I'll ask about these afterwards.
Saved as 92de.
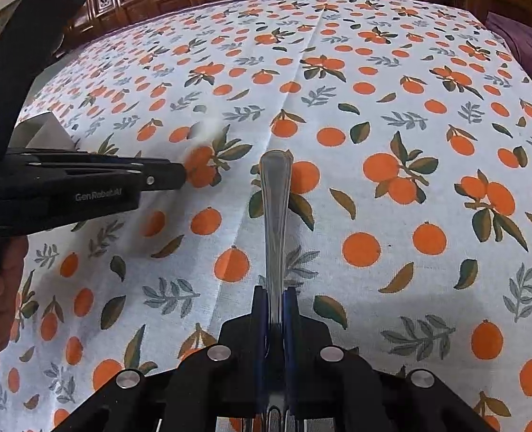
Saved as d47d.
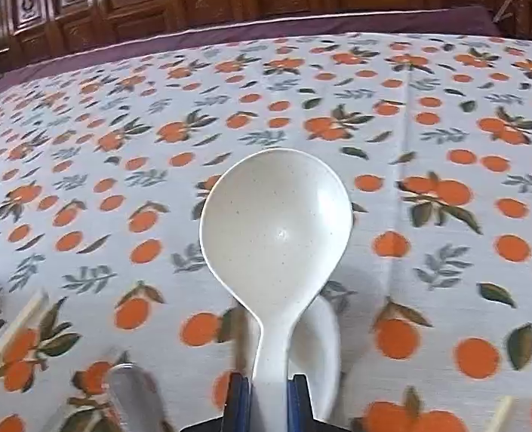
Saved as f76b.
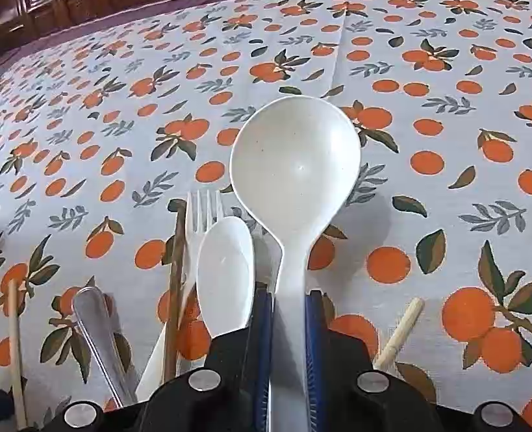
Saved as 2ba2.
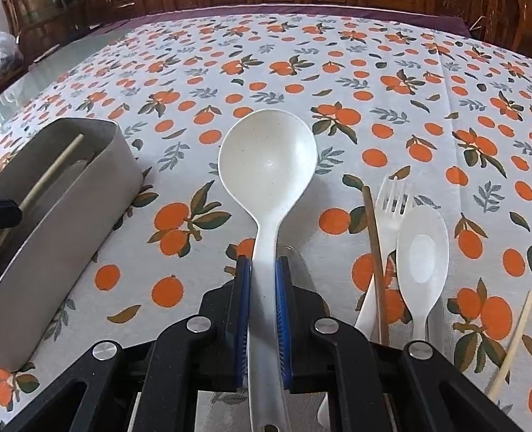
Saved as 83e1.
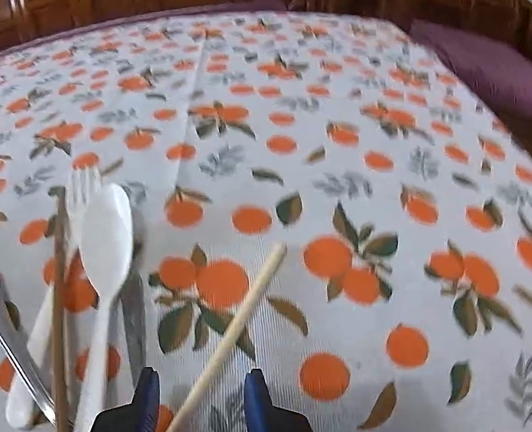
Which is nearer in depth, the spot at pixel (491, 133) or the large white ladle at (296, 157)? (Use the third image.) The large white ladle at (296, 157) is closer to the camera.
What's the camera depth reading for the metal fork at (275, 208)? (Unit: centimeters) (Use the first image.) Estimated at 16 cm.
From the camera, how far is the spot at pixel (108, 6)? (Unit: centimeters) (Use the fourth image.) Maybe 134 cm.
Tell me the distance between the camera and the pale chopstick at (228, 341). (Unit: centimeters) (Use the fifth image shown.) 15 cm, roughly.
